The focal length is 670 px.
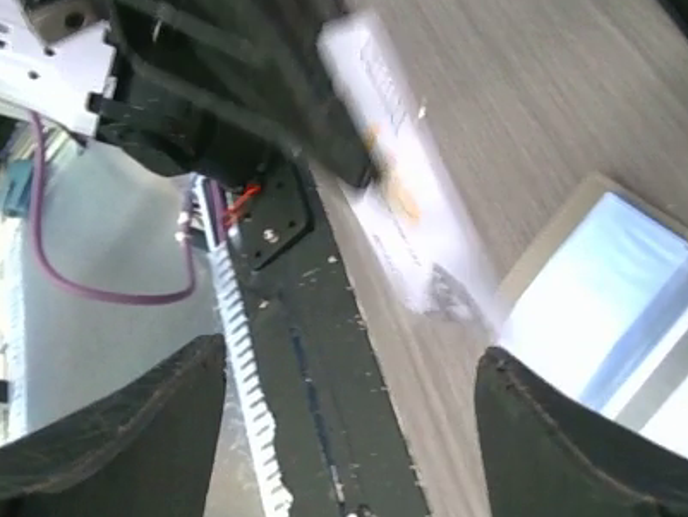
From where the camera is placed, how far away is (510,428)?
109 millimetres

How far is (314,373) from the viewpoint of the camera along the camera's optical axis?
463mm

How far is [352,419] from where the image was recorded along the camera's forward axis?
430 millimetres

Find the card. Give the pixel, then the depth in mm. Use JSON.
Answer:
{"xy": [392, 188], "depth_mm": 161}

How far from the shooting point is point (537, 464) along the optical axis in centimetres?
9.2

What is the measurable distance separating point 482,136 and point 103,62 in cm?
25.0

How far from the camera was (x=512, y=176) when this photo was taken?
395 mm

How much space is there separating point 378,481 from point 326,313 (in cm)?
12.1

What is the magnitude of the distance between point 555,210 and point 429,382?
123 mm

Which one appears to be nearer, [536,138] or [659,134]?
[659,134]

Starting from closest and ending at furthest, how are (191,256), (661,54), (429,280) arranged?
(429,280), (661,54), (191,256)

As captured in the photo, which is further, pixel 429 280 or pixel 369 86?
pixel 429 280

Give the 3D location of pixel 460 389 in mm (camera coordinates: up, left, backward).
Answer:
(-75, -67, -382)

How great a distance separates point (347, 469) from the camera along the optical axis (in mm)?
422

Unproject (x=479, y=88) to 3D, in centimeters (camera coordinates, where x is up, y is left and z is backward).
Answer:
(10.8, -8.6, -42.8)

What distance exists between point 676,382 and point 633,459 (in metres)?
0.245

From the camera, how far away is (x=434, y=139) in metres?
0.444

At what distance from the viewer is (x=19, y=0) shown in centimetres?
17.8
